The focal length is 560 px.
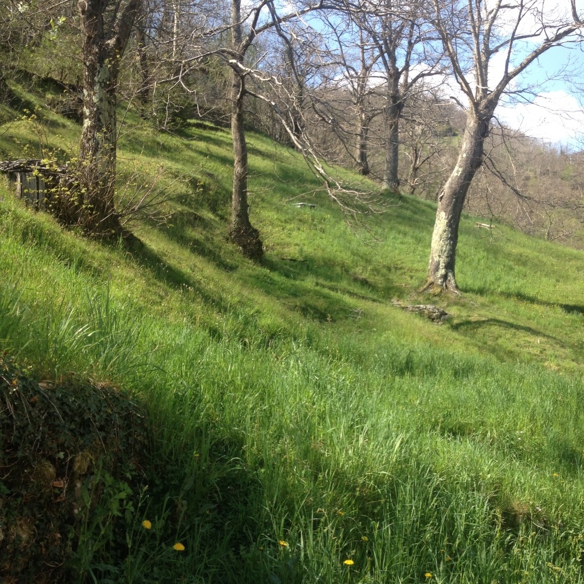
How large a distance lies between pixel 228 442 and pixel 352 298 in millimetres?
11488

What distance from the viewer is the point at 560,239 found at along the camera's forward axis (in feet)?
155

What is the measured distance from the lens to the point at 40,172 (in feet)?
29.1

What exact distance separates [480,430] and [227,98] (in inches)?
409

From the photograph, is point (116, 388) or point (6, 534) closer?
point (6, 534)

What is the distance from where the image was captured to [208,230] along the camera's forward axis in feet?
50.3

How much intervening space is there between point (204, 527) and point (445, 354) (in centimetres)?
738

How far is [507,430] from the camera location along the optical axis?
6.44 metres

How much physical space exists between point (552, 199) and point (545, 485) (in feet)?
50.2

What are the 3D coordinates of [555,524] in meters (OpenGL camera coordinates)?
(2.09, -1.84, -4.46)

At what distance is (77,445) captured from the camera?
114 inches

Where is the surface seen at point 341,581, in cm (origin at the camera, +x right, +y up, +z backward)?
(28, -162, -315)

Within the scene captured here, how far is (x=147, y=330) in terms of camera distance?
16.9ft

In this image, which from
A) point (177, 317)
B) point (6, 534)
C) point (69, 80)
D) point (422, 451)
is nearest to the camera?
point (6, 534)

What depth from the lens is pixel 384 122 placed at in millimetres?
14273

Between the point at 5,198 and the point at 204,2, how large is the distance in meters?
8.74

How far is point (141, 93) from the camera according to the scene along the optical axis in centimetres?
1221

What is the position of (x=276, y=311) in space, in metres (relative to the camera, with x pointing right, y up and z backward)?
(-0.30, -0.37, -10.76)

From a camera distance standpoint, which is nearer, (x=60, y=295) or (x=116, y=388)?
(x=116, y=388)

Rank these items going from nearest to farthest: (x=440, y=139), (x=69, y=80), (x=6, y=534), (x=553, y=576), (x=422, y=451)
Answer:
(x=6, y=534) < (x=553, y=576) < (x=422, y=451) < (x=69, y=80) < (x=440, y=139)

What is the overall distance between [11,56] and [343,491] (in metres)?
14.9

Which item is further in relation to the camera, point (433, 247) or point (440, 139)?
point (440, 139)

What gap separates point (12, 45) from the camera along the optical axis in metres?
12.0
